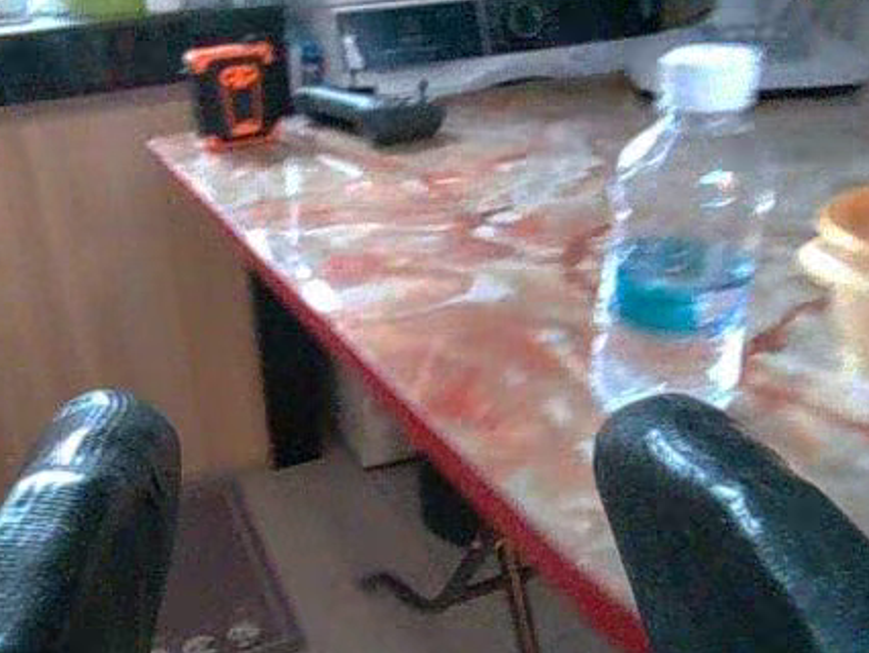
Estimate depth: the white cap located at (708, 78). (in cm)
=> I'd estimate 28.7 cm.
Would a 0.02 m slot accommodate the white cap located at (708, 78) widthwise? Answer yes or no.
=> no
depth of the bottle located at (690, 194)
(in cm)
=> Depth: 29.4 cm.
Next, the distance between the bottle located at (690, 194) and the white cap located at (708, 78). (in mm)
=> I'd say 40 mm.
